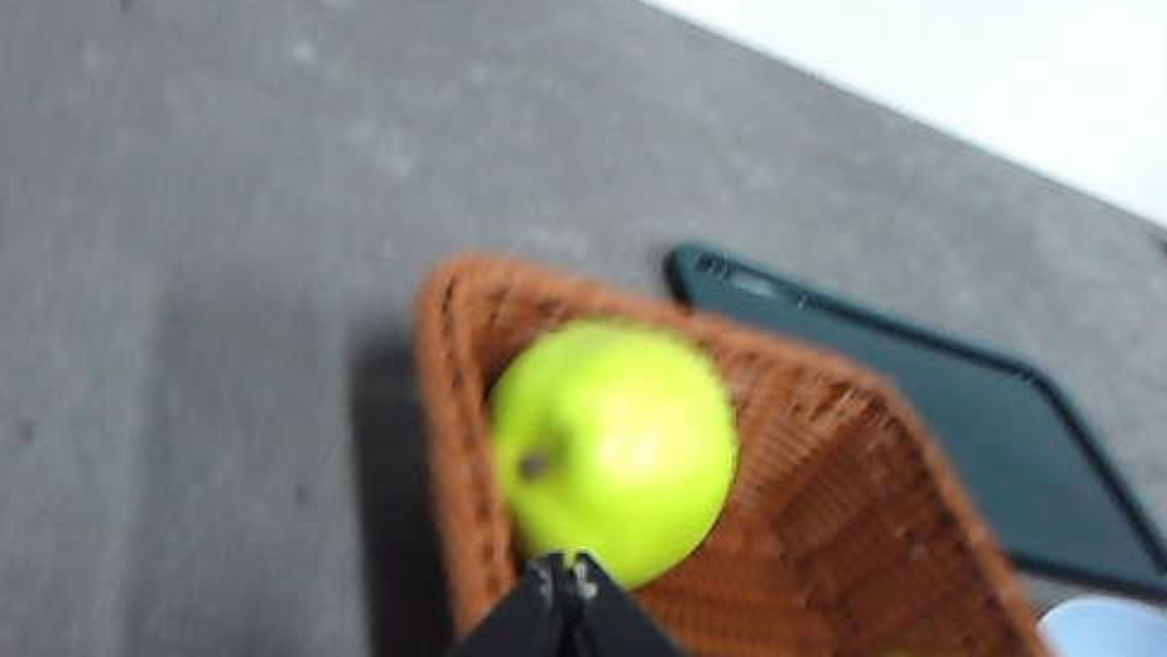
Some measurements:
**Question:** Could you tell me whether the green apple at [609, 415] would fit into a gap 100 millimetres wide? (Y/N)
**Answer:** Y.

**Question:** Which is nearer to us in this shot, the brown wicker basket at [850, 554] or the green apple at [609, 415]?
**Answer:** The green apple.

